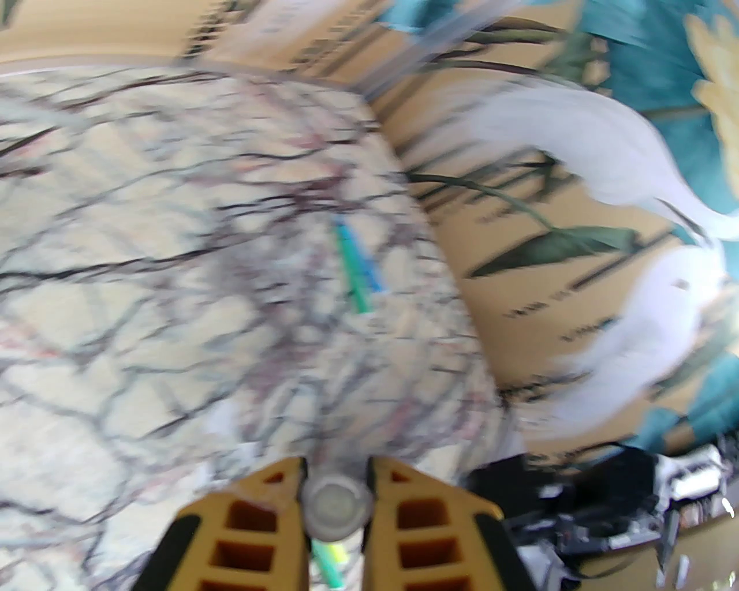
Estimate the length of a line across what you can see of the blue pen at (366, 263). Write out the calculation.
Actual size ≈ 11.0 cm
Edge pixels: (340, 216), (382, 292)
Size in pixels = √((382 − 340)² + (292 − 216)²) = 87 px
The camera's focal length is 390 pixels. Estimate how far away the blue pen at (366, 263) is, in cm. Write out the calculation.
Depth = focal length × actual size / size in pixels = 390 × 11.0 / 87 = 49.3 cm
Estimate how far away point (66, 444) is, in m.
0.190
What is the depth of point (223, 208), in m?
0.363
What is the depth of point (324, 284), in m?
0.432
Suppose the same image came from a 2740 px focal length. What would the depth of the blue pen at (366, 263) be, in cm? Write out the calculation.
Depth = focal length × actual size / size in pixels = 2740 × 11.0 / 87 = 346.4 cm
